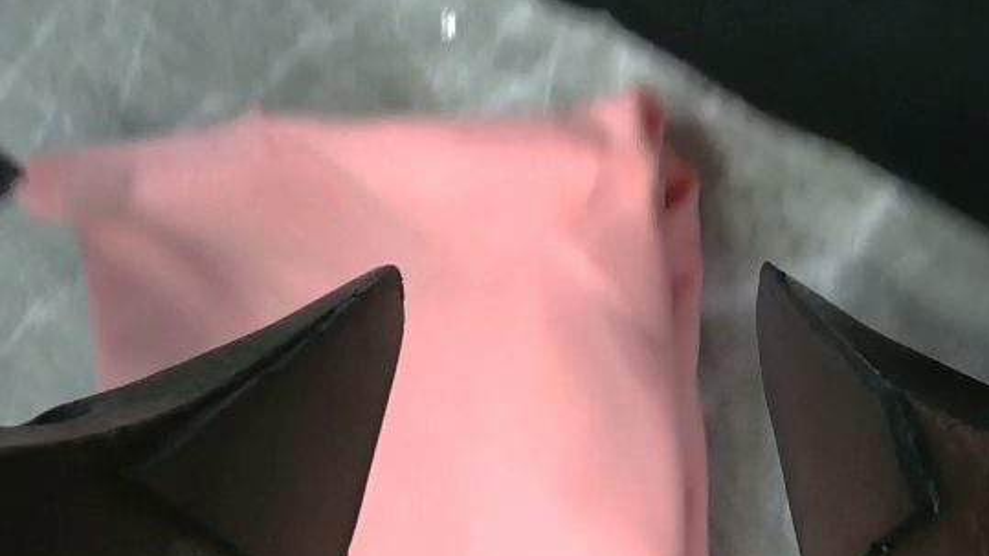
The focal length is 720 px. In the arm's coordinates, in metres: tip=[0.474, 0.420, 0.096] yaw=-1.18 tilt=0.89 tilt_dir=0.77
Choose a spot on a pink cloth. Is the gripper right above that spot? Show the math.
Pink cloth: pixel (536, 501)
Spot straight below the gripper: (659, 252)
Offset right in the picture ≈ -0.044 m
Offset up in the picture ≈ -0.083 m
Picture right, in the arm's axes = (cos(yaw), sin(yaw)) = (cos(-1.18), sin(-1.18)) = (0.381, -0.925)
Picture up, in the arm's axes = (-sin(yaw), cos(yaw)) = (0.925, 0.381)
Move = offset right × picture right + offset up × picture up = -0.044 × (0.381, -0.925) + (-0.083) × (0.925, 0.381) = (-0.094, 0.009) m
New position = tip + move = (0.474, 0.420) + (-0.094, 0.009) = (0.380, 0.429) m
Distance to move = √((-0.094)² + 0.009²) = 0.094 m
Lined up (within 0.02 m)? 0.094 ≥ 0.02, so no
